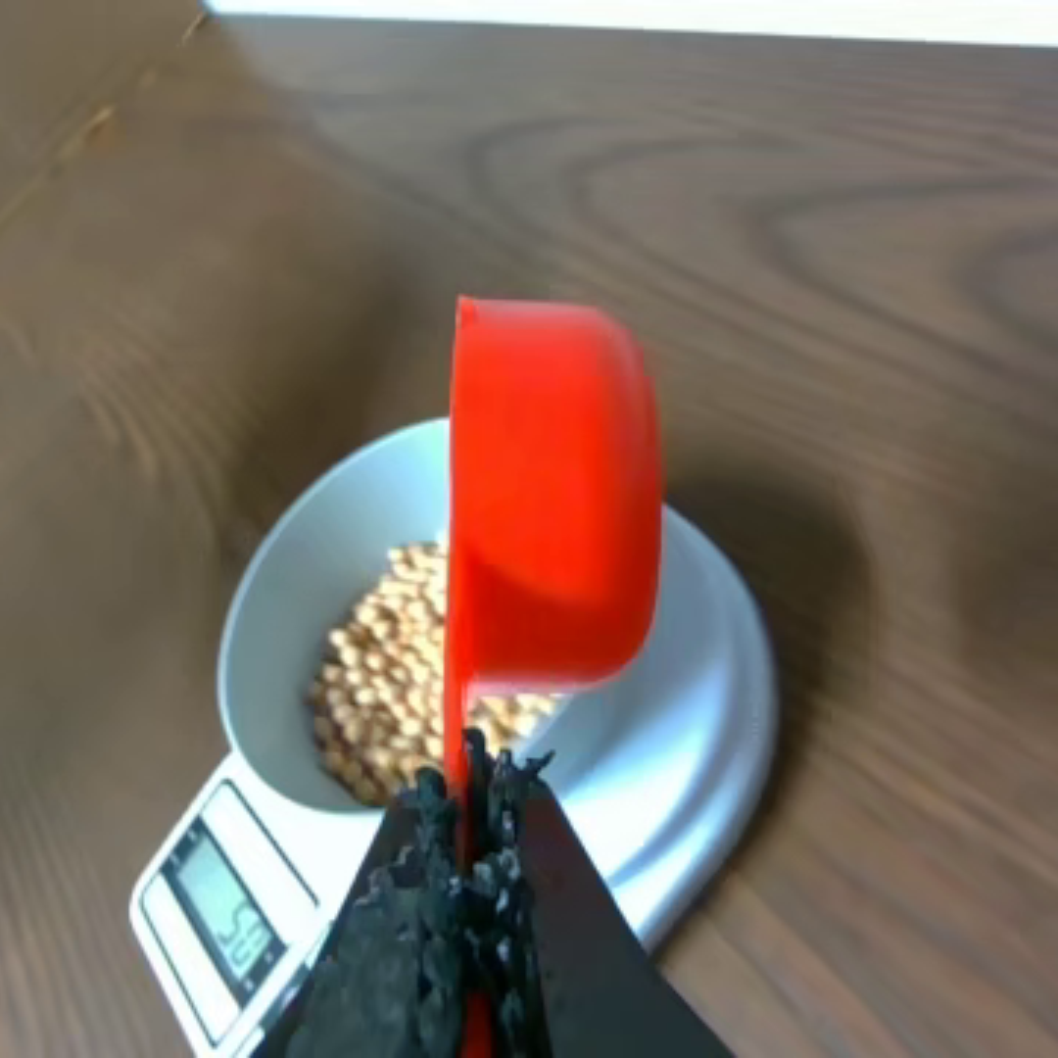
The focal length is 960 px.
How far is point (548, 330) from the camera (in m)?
0.14
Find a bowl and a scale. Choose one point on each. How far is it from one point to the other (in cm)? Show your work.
Bowl: at (374, 509), depth ≈ 30.2 cm
Scale: at (662, 747), depth ≈ 24.5 cm
Gap across the image ≈ 10.0 cm
Depth gap = 30.2 - 24.5 = 5.7 cm
Straight-line distance = √(gap across the image² + depth gap²) = √(10.0² + 5.7²) = 11.5 cm
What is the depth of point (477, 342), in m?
0.14
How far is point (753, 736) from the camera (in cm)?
25.2
